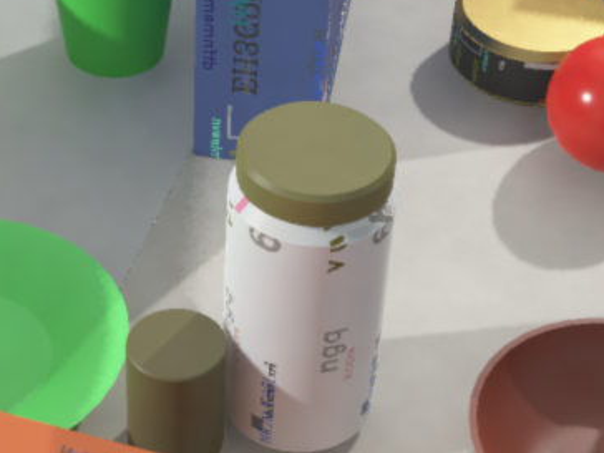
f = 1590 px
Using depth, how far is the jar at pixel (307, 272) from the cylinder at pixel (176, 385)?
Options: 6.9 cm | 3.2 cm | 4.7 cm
6.9 cm
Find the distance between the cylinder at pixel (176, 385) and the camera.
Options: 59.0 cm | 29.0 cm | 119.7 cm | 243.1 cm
59.0 cm
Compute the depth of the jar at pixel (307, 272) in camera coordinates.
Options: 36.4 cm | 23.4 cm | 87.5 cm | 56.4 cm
56.4 cm
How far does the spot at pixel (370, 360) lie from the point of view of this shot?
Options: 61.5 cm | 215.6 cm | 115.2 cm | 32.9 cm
61.5 cm
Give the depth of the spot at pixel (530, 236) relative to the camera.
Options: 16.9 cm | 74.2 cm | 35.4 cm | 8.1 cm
74.2 cm
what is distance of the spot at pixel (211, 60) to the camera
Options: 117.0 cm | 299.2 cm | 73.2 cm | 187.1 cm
73.2 cm
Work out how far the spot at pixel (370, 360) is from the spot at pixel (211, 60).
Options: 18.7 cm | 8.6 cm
18.7 cm
